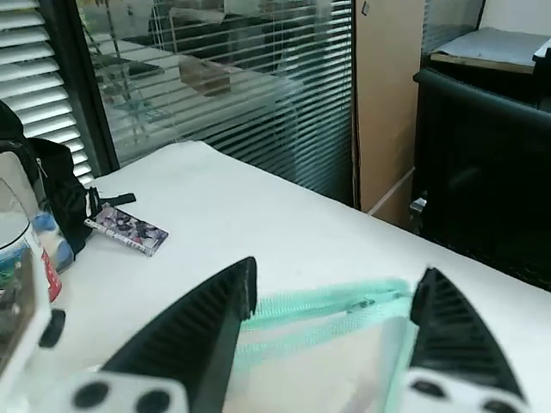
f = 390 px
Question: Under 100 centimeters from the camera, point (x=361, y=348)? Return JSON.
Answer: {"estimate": true}

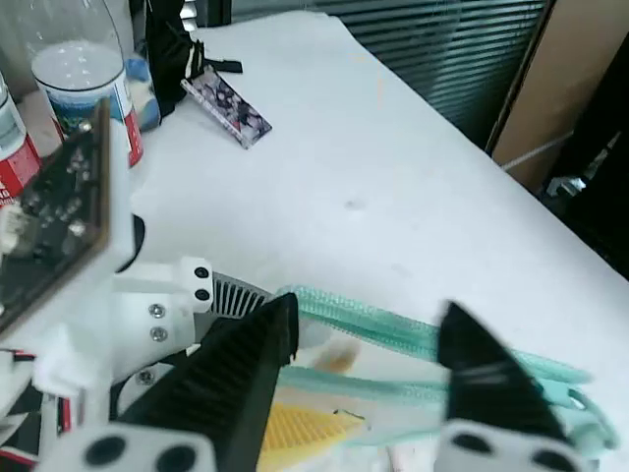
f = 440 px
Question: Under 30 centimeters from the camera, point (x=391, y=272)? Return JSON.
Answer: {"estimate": false}

